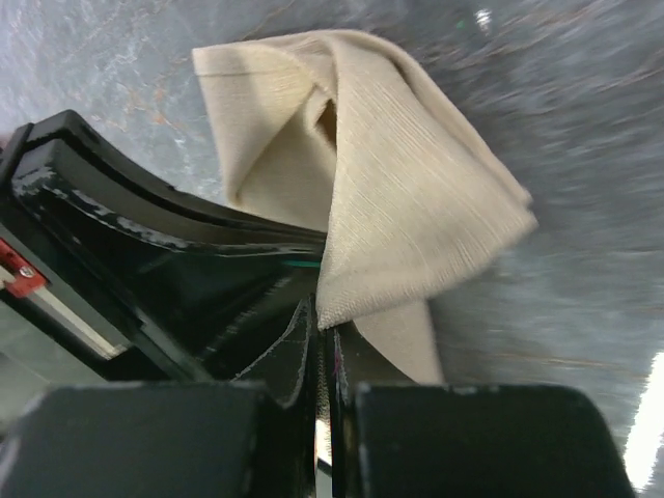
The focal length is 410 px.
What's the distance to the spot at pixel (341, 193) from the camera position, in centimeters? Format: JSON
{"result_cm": 13}
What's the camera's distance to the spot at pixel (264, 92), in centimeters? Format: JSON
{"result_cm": 15}
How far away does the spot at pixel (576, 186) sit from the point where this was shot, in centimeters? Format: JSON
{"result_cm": 12}
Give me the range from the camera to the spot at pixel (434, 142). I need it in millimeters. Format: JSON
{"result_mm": 121}
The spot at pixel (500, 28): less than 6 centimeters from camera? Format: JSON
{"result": false}
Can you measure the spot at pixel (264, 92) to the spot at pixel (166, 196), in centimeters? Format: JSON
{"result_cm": 5}
